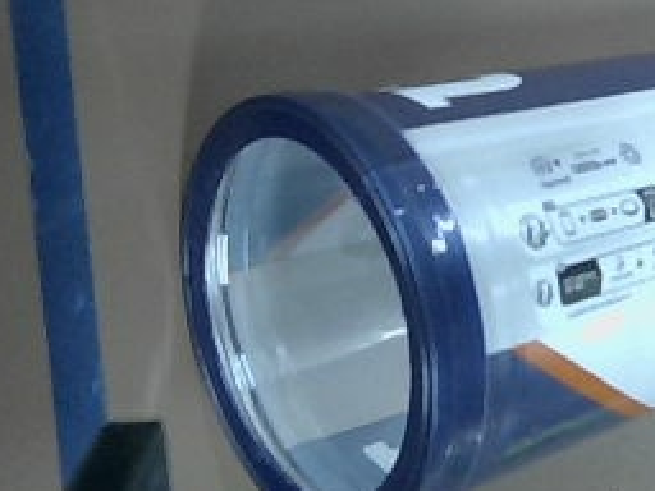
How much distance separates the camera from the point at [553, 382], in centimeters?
19.4 cm
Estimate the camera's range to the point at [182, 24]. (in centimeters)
22.8 cm
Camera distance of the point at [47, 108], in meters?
0.216 m
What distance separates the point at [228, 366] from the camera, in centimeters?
23.0 cm
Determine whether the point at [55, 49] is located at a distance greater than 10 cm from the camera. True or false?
True
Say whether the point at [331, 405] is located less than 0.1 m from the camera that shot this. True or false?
False
